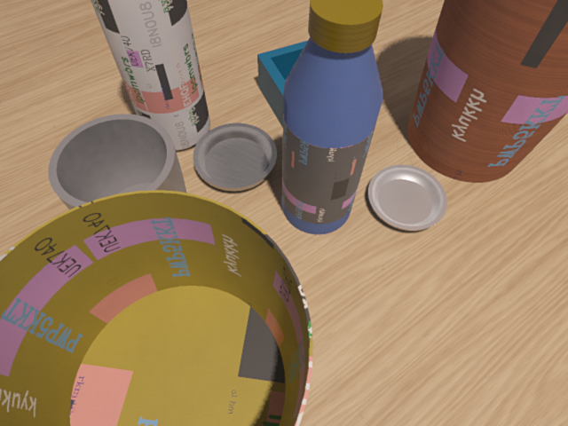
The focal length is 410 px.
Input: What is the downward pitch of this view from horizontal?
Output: roughly 59 degrees
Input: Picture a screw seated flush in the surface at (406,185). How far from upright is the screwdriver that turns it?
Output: roughly 0 degrees
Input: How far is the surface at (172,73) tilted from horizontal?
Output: roughly 90 degrees
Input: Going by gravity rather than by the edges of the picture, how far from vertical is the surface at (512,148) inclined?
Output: roughly 4 degrees
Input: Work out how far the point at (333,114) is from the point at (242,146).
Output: roughly 143 mm
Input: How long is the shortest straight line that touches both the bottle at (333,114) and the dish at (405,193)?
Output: roughly 11 mm
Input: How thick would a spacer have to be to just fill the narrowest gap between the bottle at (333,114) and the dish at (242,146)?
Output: roughly 14 mm
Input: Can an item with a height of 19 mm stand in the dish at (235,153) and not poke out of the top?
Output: no
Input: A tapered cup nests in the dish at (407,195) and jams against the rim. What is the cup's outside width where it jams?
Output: roughly 50 mm
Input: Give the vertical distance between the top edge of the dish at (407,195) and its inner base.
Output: roughly 7 mm
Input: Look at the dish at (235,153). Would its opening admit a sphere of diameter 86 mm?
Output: no
